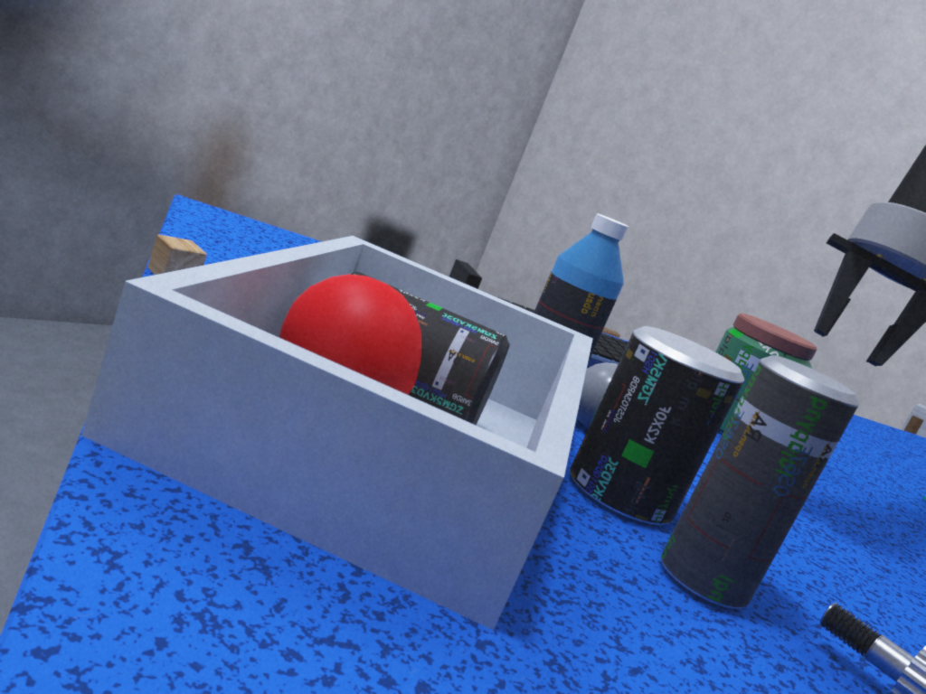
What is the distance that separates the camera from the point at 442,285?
61.4 centimetres

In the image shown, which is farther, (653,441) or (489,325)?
(489,325)

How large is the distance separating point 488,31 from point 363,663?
11.006 feet

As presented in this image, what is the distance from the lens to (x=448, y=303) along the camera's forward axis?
2.022 ft

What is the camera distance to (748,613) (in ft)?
1.49

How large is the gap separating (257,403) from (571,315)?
0.42 metres

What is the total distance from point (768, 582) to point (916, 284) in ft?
0.79

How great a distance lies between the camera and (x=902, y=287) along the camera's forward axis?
273.6 centimetres

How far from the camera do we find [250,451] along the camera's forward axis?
0.35 m

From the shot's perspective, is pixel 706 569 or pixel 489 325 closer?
pixel 706 569

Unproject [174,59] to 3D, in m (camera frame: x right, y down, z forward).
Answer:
(-0.893, -0.890, 2.537)

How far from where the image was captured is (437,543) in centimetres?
34.2

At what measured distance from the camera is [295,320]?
40.6cm

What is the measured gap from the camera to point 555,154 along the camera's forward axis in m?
3.69

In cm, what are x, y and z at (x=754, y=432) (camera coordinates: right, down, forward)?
(15.1, 4.4, 42.4)

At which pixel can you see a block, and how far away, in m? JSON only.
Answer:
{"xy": [174, 255], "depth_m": 0.595}

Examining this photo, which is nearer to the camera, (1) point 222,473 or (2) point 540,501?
(2) point 540,501

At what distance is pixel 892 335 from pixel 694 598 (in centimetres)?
26.5
